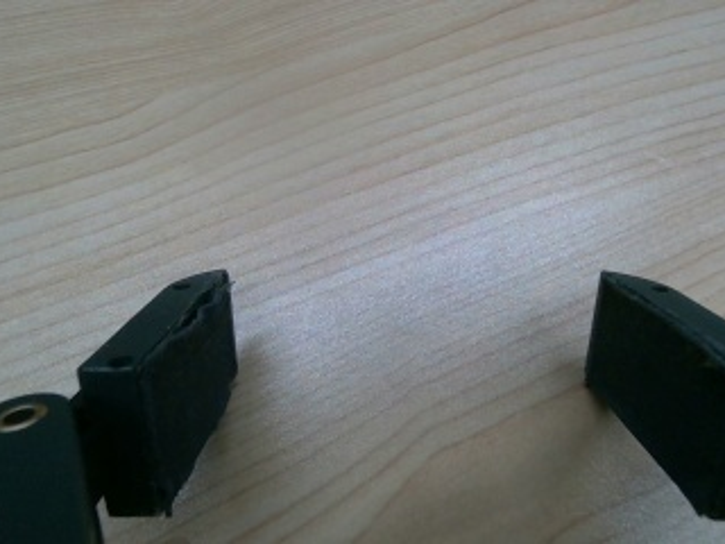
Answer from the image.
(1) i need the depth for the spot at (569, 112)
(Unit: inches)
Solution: It's roughly 6 inches from the lens.
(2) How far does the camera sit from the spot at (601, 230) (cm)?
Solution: It's about 12 centimeters away.
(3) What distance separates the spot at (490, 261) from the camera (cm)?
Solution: 12 centimeters or so.
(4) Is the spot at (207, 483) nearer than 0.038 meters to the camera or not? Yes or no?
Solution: no
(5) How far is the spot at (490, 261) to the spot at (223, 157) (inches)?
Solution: The distance is about 3 inches.
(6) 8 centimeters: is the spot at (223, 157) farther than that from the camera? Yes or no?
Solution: yes
